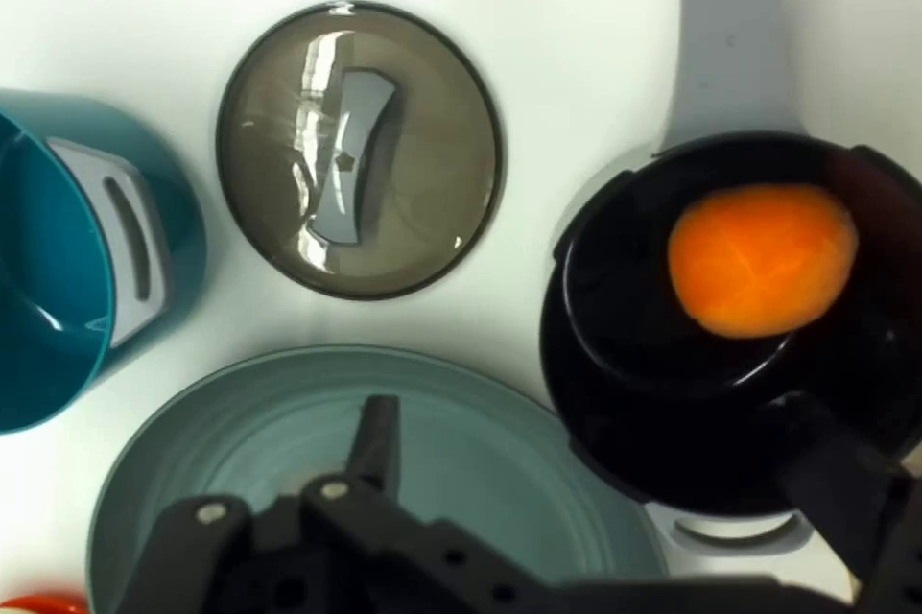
Suppose the lid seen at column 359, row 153 is rotated so it points at the orange plush. Does it then point left or right in the camera's view?
a) right
b) left
a
In the camera image, the lid is present on which side of the orange plush: left or right?
a) left
b) right
a
If a lid made to fit the lid were put over the orange plush, would it be too small?
a) yes
b) no
b
At the same range, which of the orange plush or the lid would return fewer points to a depth camera?
a) the lid
b) the orange plush
b
